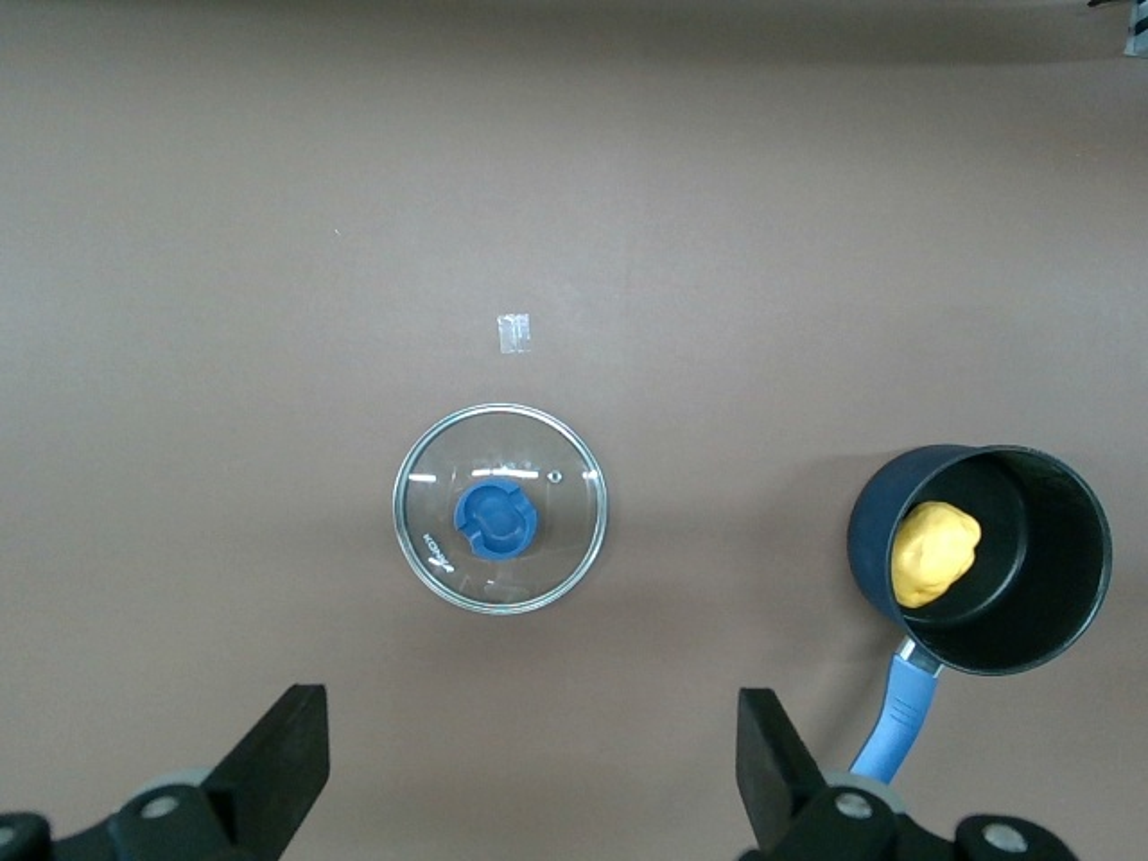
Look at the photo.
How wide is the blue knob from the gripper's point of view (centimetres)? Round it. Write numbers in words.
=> Five centimetres.
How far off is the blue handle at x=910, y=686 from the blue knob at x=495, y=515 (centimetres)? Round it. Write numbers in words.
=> Thirty-three centimetres.
